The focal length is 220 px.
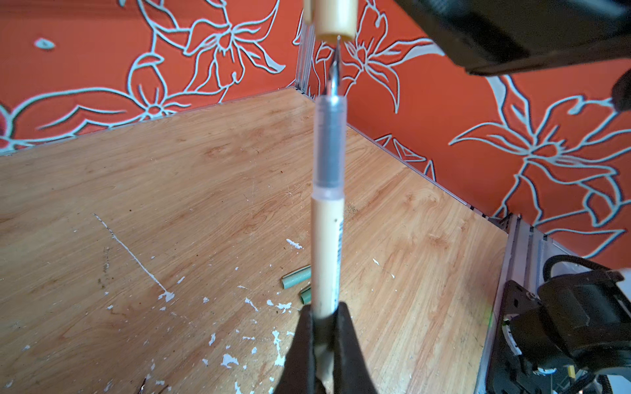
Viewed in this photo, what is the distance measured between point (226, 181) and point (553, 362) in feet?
1.724

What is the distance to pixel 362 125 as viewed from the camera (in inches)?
28.35

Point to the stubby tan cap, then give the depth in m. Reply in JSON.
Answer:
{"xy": [336, 19], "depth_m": 0.063}

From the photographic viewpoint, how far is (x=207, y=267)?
1.011ft

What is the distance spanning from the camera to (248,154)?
0.479 metres

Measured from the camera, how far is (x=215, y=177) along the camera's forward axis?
0.417 metres

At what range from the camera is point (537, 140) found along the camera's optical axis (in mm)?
461

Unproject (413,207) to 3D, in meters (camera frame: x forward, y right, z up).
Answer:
(0.479, 0.201, -0.037)

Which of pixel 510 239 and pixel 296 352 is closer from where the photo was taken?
pixel 296 352

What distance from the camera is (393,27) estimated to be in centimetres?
54.9

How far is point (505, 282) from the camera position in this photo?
0.399m

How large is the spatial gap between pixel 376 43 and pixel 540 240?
1.955ft

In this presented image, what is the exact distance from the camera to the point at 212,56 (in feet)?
1.767

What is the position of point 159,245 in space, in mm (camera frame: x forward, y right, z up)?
(313, -229, -75)

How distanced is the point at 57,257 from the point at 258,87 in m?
0.572

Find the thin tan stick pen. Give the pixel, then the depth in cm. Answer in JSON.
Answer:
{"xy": [326, 252], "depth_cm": 8.0}

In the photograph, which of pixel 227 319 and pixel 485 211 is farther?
pixel 485 211

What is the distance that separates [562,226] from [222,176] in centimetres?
73.7

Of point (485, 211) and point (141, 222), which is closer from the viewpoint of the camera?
point (141, 222)
